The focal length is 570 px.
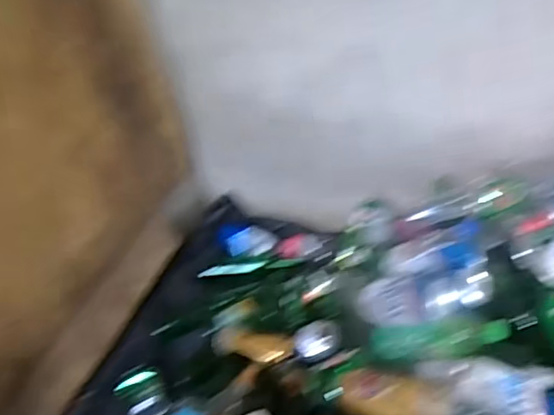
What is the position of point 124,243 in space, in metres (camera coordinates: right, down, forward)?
(-0.333, 0.080, 1.282)

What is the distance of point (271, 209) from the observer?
5.102 feet

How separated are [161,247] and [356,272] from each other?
0.490 m

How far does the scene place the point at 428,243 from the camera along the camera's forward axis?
38.16 inches

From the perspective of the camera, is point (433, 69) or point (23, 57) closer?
point (23, 57)

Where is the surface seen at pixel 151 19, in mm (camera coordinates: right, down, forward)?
(-277, -419, 1328)

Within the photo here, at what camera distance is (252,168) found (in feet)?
4.968

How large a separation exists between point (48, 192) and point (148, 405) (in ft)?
1.470

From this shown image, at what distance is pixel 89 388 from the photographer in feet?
3.877

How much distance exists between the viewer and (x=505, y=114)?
1.295 m

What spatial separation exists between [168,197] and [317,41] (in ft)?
1.720

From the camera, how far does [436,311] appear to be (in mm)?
839

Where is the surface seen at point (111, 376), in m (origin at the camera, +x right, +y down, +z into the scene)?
(-0.347, 0.358, 1.204)

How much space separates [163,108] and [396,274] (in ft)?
2.512

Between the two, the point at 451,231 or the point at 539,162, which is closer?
the point at 451,231

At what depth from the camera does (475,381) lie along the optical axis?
73.9cm

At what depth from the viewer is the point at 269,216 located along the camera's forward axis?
1560mm

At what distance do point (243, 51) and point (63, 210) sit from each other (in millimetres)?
574

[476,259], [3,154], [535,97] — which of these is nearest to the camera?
[476,259]

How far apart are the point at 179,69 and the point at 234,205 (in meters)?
0.387

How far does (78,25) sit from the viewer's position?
1.147 meters

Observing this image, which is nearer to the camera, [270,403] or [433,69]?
[270,403]

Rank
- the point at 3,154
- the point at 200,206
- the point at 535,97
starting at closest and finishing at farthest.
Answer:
the point at 3,154 < the point at 535,97 < the point at 200,206
